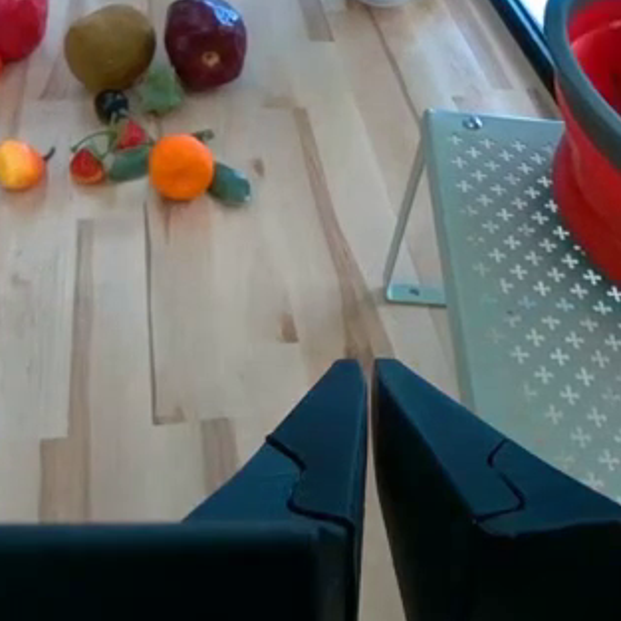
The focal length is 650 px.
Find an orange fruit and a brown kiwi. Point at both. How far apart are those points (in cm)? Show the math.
Orange fruit: at (179, 161), depth ≈ 42.5 cm
Brown kiwi: at (110, 40), depth ≈ 47.6 cm
Gap across the image ≈ 11.8 cm
Depth gap = 47.6 - 42.5 = 5.1 cm
Straight-line distance = √(gap across the image² + depth gap²) = √(11.8² + 5.1²) = 12.9 cm
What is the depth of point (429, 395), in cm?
8.9
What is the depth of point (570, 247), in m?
0.27
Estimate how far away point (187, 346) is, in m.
0.38
